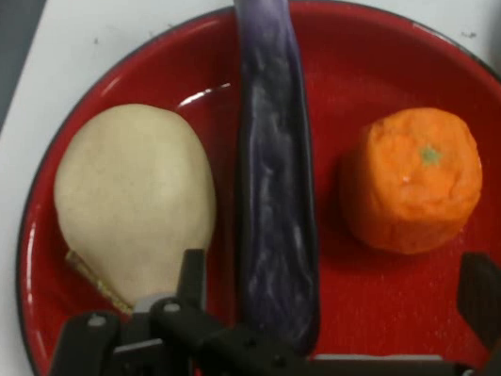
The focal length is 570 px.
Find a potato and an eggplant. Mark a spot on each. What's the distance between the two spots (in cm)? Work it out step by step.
Potato: pixel (135, 204), depth ≈ 23.0 cm
Eggplant: pixel (274, 173), depth ≈ 24.8 cm
Difference in the image plane ≈ 5.9 cm
Depth difference = 24.8 - 23.0 = 1.8 cm
Straight-line distance = √(difference in the image plane² + depth difference²) = √(5.9² + 1.8²) = 6.2 cm
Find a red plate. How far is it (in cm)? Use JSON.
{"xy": [355, 42], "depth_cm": 28.8}
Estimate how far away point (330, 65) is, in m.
0.302
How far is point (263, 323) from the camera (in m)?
0.232
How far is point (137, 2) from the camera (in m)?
0.340
